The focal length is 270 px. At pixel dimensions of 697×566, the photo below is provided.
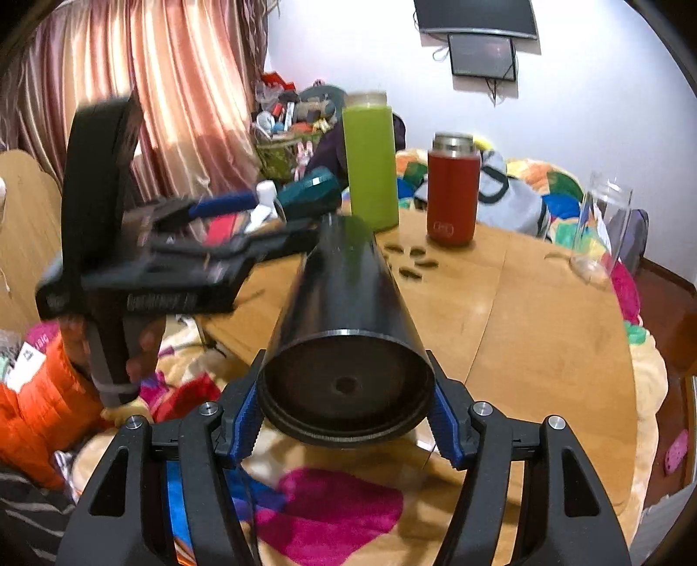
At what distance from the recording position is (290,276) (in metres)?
0.277

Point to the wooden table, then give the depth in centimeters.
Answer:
(523, 314), 19.3 centimeters

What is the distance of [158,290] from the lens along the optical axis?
90 millimetres

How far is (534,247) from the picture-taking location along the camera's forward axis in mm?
282

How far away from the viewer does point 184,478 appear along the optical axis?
46mm

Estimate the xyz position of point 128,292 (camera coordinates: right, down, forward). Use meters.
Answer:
(-0.086, 0.001, 0.084)

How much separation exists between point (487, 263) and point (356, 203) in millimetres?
179

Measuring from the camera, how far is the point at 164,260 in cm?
10.2

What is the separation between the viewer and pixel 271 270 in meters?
0.291

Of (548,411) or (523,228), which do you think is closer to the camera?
(548,411)

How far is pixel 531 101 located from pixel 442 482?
1.834 m

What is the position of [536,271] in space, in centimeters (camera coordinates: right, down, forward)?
(21.5, -2.0, 24.1)

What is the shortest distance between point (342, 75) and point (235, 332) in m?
2.099

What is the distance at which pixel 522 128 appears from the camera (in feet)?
3.731

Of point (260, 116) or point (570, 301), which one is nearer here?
point (570, 301)

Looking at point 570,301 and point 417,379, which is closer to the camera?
point 417,379

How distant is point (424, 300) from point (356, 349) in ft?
0.484

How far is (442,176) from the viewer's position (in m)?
0.255

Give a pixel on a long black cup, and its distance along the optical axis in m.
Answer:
(349,305), 0.093 m
